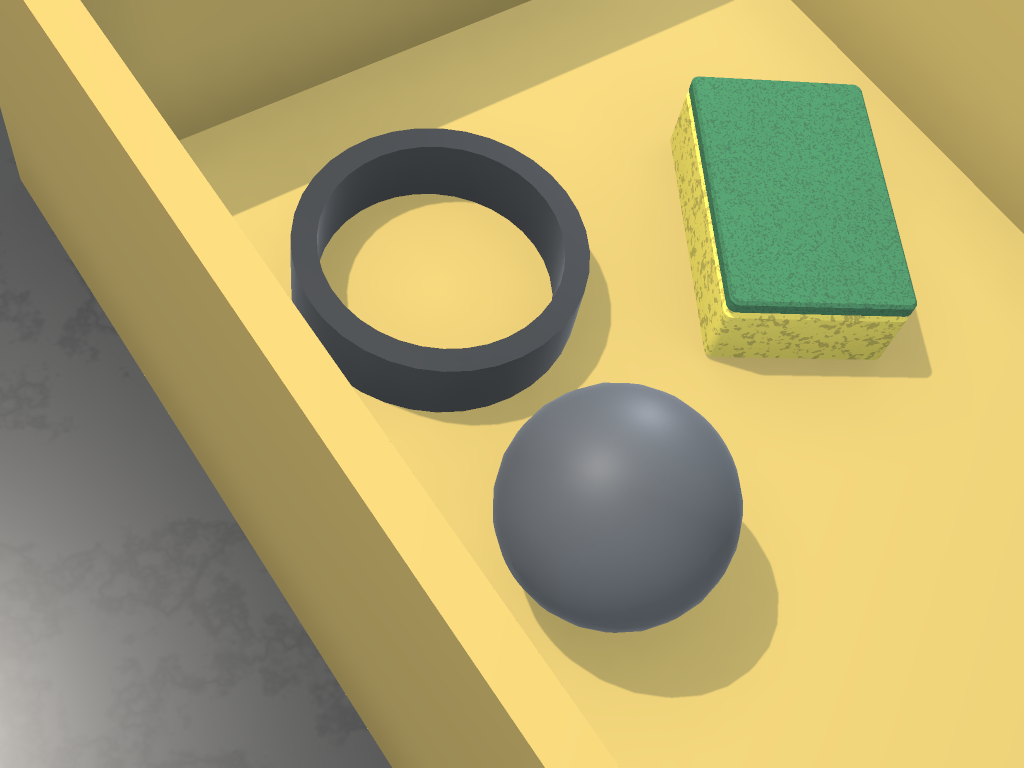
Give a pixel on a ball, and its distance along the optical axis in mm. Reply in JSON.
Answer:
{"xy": [617, 507], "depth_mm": 320}

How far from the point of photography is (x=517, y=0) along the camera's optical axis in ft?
1.60

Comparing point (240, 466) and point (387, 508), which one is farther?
point (240, 466)

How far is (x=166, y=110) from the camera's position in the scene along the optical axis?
0.42 meters

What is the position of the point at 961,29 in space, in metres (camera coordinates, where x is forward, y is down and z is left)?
(0.451, -0.122, -0.154)

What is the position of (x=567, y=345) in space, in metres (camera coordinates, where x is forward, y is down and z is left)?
(0.417, -0.012, -0.018)

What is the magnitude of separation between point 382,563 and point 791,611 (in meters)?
0.16

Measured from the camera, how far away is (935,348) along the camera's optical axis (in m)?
0.44

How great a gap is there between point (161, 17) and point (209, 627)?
7.04 inches

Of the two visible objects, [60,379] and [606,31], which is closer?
[60,379]

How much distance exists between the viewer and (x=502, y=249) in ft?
1.42

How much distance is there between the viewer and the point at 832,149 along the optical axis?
1.415ft

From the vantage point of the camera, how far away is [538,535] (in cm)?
32.8

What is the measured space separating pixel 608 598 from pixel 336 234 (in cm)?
16.4

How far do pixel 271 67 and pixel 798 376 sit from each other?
0.658 feet

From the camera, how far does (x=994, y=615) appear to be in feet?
1.28

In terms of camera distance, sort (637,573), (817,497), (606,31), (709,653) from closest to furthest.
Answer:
(637,573) → (709,653) → (817,497) → (606,31)

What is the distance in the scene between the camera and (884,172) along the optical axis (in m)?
0.47
